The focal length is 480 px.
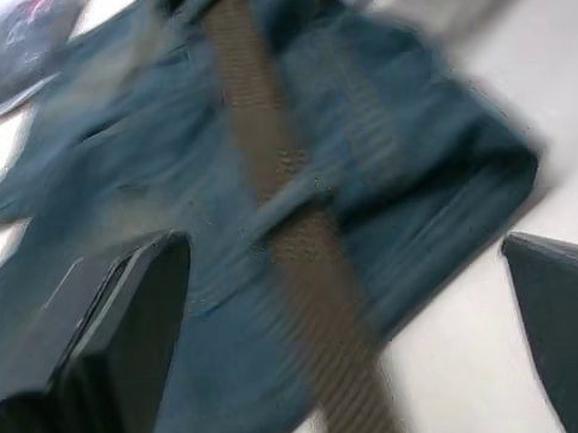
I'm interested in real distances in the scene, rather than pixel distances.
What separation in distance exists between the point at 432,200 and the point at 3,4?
2.445 ft

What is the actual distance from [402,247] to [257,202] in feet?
0.174

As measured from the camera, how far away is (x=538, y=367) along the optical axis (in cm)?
8.4

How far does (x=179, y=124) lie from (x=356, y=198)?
133 millimetres

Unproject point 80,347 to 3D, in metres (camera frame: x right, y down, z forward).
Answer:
(-0.026, 0.016, 0.059)

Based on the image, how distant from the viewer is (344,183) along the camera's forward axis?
170mm

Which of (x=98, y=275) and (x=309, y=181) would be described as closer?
(x=98, y=275)

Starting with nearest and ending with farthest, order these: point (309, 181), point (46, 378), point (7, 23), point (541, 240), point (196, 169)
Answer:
1. point (46, 378)
2. point (541, 240)
3. point (309, 181)
4. point (196, 169)
5. point (7, 23)

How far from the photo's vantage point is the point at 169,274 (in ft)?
0.274

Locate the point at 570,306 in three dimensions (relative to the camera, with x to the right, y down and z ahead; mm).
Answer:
(47, 15, 76)

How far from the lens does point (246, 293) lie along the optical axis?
0.563 feet

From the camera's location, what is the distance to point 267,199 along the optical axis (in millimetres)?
164

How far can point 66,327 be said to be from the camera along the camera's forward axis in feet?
0.207

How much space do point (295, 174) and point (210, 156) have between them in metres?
0.073

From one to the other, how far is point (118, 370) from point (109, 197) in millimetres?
236

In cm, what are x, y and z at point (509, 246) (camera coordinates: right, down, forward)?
(4.6, 0.6, 9.8)

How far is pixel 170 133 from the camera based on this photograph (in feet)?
0.873

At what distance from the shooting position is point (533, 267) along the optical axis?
0.283 ft

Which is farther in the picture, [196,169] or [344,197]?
[196,169]

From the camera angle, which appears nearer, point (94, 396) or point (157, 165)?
point (94, 396)

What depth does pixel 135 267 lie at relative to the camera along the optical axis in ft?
0.240

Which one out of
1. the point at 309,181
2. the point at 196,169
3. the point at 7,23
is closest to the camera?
the point at 309,181

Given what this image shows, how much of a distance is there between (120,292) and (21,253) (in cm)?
25.6
